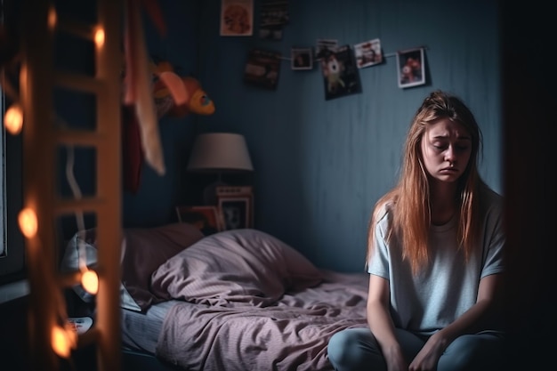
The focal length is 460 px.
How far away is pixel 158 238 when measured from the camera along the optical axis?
5.64 feet

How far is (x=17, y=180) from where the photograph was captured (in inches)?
52.0

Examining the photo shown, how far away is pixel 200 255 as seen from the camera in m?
1.60

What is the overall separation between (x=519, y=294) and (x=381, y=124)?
1.86 metres

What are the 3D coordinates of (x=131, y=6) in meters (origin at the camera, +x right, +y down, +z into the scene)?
(-0.19, -0.24, 0.61)

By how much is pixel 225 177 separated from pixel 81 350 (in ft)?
4.13

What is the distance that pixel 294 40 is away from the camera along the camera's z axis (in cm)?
237

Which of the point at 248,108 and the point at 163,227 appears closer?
the point at 163,227

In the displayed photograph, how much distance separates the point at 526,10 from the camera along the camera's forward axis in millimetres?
436

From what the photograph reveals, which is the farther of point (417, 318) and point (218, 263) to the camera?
point (218, 263)

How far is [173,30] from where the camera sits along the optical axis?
88.2 inches

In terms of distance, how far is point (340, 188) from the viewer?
2322 millimetres

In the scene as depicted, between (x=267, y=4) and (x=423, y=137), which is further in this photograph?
(x=267, y=4)

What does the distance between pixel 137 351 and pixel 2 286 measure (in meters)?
0.42

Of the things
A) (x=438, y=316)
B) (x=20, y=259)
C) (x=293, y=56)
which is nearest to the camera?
(x=438, y=316)

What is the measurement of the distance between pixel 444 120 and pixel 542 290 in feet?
1.98

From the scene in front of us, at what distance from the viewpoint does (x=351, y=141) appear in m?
2.29

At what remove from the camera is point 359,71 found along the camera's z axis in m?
2.25

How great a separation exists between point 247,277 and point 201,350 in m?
0.36

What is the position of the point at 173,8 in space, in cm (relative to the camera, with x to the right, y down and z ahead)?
(-51, -86, 225)

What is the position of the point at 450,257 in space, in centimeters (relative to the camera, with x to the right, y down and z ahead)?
(37, 15, 99)

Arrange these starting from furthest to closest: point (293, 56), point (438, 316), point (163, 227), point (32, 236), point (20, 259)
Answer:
point (293, 56) → point (163, 227) → point (20, 259) → point (438, 316) → point (32, 236)

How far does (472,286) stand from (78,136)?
2.70 feet
